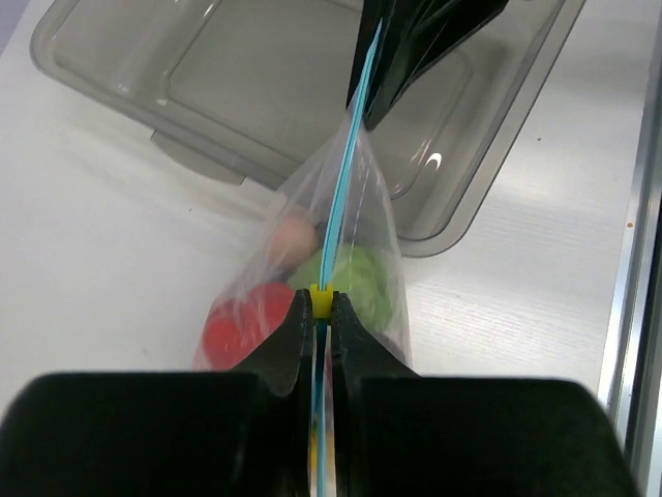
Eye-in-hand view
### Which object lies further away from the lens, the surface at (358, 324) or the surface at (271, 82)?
The surface at (271, 82).

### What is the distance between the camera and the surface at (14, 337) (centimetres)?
The depth is 39.2cm.

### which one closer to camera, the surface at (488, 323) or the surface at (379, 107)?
The surface at (379, 107) is closer.

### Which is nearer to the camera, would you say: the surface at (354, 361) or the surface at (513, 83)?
The surface at (354, 361) is in front.

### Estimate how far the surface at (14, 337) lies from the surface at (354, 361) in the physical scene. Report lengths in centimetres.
The distance is about 44.6cm.

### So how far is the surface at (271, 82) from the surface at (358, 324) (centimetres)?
Somewhere around 38.3cm.

